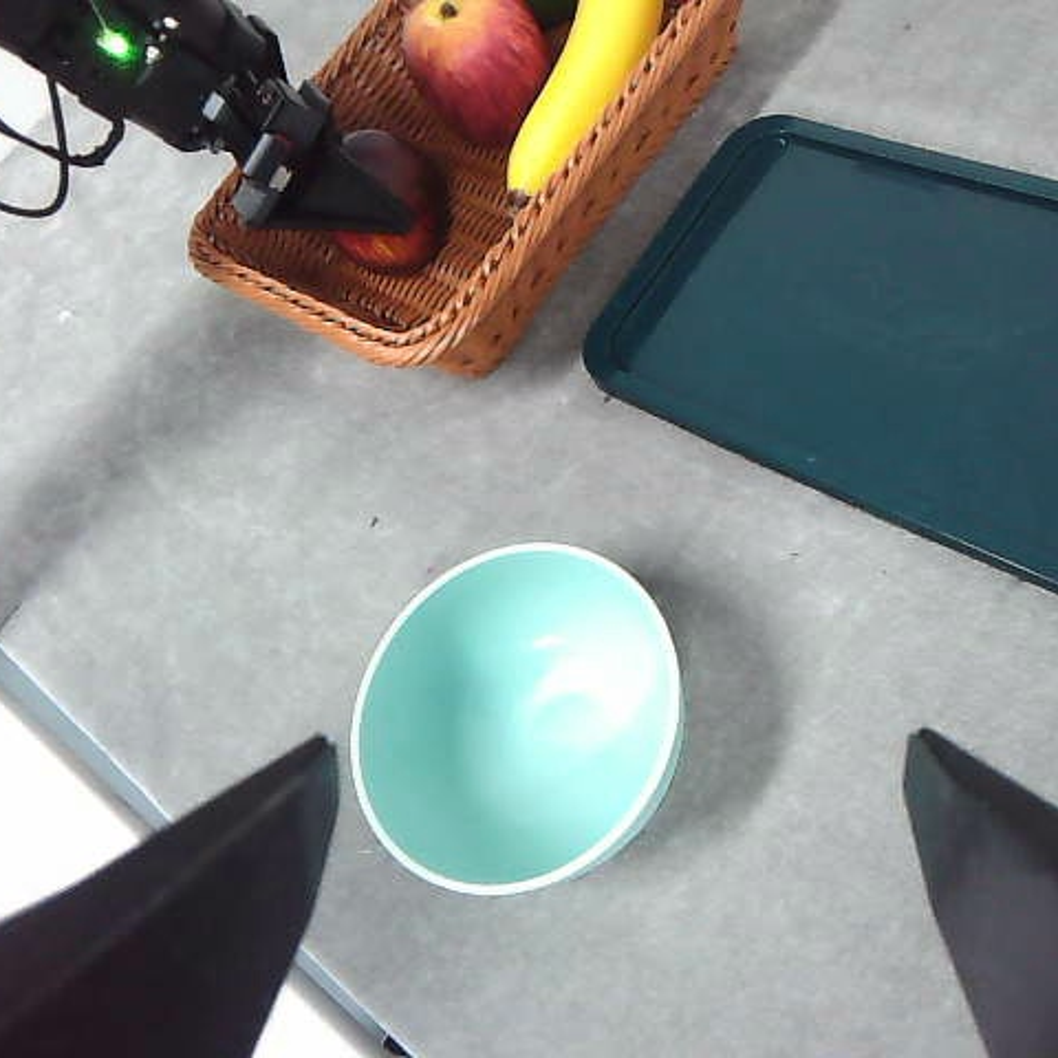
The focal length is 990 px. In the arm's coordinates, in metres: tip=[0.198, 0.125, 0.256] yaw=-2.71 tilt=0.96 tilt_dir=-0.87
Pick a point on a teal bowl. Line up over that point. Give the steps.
Teal bowl: pixel (519, 717)
Where the gripper would land: (885, 985)
Offset right in the picture ≈ -0.126 m
Offset up in the picture ≈ 0.098 m
Picture right, in the arm's axes = (cos(yaw), sin(yaw)) = (cos(-2.71), sin(-2.71)) = (-0.908, -0.418)
Picture up, in the arm's axes = (-sin(yaw), cos(yaw)) = (0.418, -0.908)
Move = offset right · picture right + offset up · picture up = -0.126 · (-0.908, -0.418) + 0.098 · (0.418, -0.908) = (0.155, -0.036) m
Target = tip + move = (0.198, 0.125) + (0.155, -0.036) = (0.353, 0.089) m
Length of the move = √(0.155² + (-0.036)²) = 0.159 m
Lined up before the move (within 0.02 m)? 0.159 ≥ 0.02, so no
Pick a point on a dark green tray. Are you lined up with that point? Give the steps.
Dark green tray: pixel (1048, 373)
Where the gripper would land: (885, 985)
Offset right in the picture ≈ 0.090 m
Offset up in the picture ≈ 0.209 m
Picture right, in the arm's axes = (cos(yaw), sin(yaw)) = (cos(-2.71), sin(-2.71)) = (-0.908, -0.418)
Picture up, in the arm's axes = (-sin(yaw), cos(yaw)) = (0.418, -0.908)
Move = offset right · picture right + offset up · picture up = 0.090 · (-0.908, -0.418) + 0.209 · (0.418, -0.908) = (0.006, -0.227) m
Target = tip + move = (0.198, 0.125) + (0.006, -0.227) = (0.204, -0.102) m
Length of the move = √(0.006² + (-0.227)²) = 0.227 m
Lined up (within 0.02 m)? 0.227 ≥ 0.02, so no
